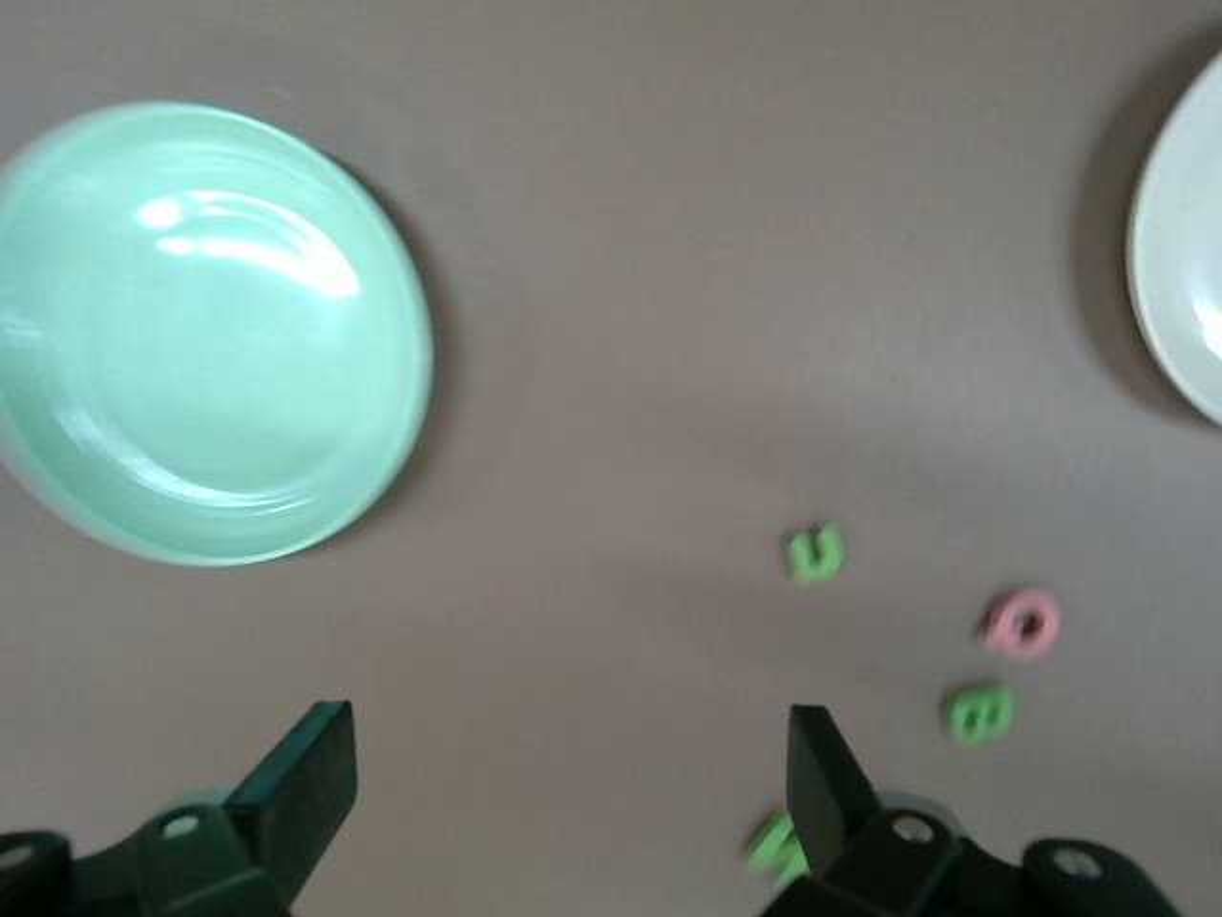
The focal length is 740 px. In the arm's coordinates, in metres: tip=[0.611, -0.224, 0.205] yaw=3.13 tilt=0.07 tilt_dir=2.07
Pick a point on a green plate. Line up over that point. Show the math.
Green plate: pixel (218, 344)
Going straight down, the gripper lands at: (582, 529)
Offset right in the picture ≈ -0.165 m
Offset up in the picture ≈ 0.095 m
Picture right, in the arm's axes = (cos(yaw), sin(yaw)) = (cos(3.13), sin(3.13)) = (-1.000, 0.012)
Picture up, in the arm's axes = (-sin(yaw), cos(yaw)) = (-0.012, -1.000)
Move = offset right × picture right + offset up × picture up = -0.165 × (-1.000, 0.012) + 0.095 × (-0.012, -1.000) = (0.164, -0.097) m
New position = tip + move = (0.611, -0.224) + (0.164, -0.097) = (0.775, -0.321) m
Distance to move = √(0.164² + (-0.097)²) = 0.191 m
Lined up to begin with (within 0.02 m)? 0.191 ≥ 0.02, so no
